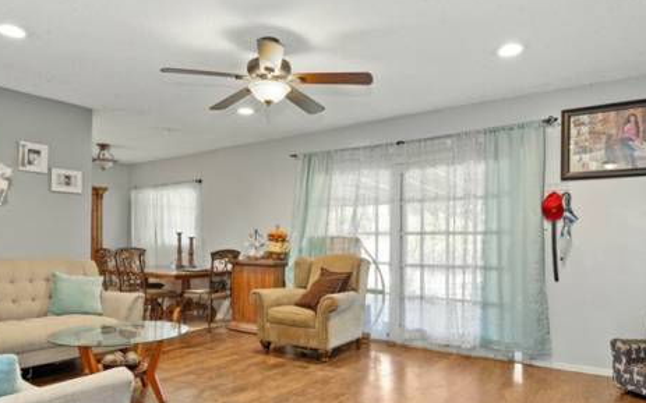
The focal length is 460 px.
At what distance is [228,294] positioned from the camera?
5982mm

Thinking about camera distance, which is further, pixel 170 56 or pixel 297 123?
pixel 297 123

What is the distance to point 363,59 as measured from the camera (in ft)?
11.5

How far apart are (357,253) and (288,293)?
937 mm

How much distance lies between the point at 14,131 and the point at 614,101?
5217 millimetres

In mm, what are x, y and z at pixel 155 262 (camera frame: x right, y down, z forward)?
(-2888, 1085, 7745)

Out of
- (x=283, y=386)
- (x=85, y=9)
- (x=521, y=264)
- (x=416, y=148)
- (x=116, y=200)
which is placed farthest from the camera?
(x=116, y=200)

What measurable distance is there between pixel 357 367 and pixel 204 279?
330cm

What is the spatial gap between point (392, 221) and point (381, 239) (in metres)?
0.25

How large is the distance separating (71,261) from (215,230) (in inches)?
105

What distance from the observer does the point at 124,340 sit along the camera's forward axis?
8.94ft

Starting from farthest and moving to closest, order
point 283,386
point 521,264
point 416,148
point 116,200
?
point 116,200 → point 416,148 → point 521,264 → point 283,386

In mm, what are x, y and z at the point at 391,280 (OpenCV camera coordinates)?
(744, 887, 4932)

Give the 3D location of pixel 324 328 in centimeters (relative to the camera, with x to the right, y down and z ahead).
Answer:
(1, 116, 404)

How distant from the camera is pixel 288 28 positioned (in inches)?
118

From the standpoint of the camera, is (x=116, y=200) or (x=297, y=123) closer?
(x=297, y=123)

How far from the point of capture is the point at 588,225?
3927 mm

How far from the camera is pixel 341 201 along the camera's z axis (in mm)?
5362

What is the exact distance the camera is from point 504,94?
4.30 meters

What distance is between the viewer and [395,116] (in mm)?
5072

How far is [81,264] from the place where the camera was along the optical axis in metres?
4.19

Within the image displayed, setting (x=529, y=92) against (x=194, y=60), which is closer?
(x=194, y=60)

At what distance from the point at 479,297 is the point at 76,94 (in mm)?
4247
